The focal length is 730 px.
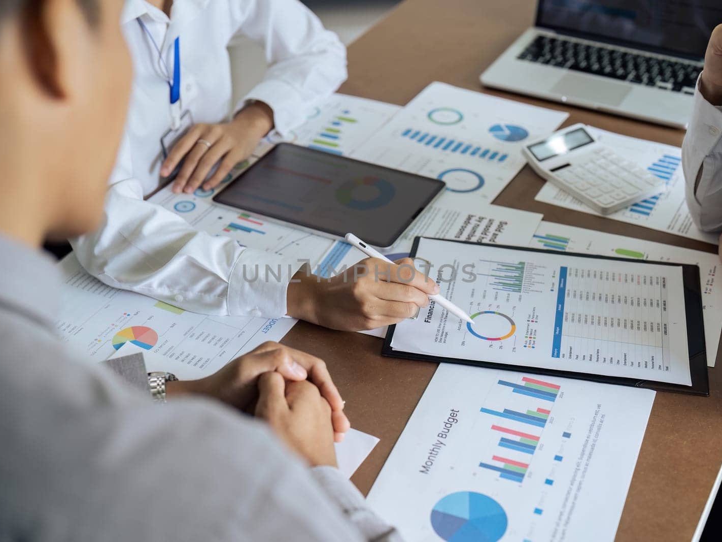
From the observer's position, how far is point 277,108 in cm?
140

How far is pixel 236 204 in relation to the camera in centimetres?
122

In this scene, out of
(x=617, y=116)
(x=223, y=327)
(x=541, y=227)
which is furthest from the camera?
(x=617, y=116)

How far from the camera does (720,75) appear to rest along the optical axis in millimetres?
1148

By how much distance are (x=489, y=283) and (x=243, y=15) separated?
0.86 metres

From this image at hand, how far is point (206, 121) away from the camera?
1525 mm

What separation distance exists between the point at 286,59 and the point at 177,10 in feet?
1.16

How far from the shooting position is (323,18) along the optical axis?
395 centimetres

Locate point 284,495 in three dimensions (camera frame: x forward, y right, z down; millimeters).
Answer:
(425, -44, 130)

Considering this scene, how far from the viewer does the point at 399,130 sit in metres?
1.45

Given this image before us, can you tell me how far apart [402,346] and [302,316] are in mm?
147

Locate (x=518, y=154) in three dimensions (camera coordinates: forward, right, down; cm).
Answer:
(139, 30, -22)

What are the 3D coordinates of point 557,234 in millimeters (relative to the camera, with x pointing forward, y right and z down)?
(1168, 312, -58)

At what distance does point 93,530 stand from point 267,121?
1111 mm

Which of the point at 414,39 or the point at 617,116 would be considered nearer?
the point at 617,116

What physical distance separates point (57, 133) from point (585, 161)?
41.5 inches

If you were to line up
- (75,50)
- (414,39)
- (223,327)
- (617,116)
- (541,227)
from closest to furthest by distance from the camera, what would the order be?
1. (75,50)
2. (223,327)
3. (541,227)
4. (617,116)
5. (414,39)

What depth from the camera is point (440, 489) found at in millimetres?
767

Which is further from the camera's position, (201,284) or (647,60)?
(647,60)

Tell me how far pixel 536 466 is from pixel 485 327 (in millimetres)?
223

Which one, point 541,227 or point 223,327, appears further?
point 541,227

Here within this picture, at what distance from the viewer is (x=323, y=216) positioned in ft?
3.88

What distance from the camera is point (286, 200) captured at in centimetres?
122
